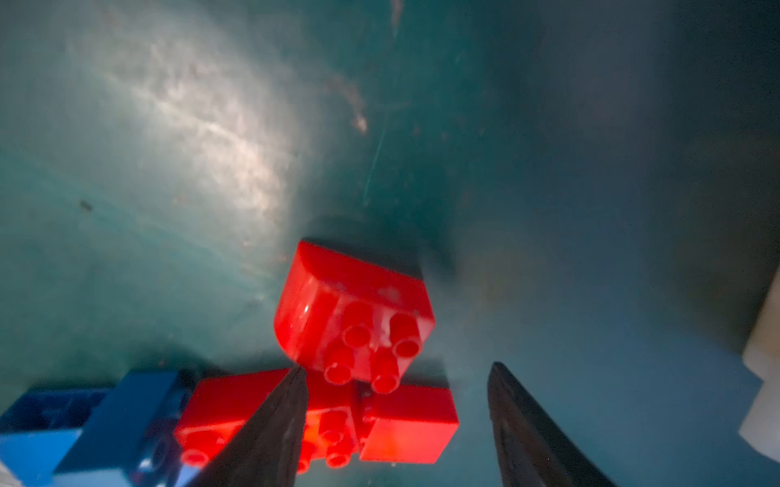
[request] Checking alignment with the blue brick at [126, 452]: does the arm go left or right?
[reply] left
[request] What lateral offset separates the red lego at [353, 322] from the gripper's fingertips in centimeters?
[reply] left by 1.1 centimeters
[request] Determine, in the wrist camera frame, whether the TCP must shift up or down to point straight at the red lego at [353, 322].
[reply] up
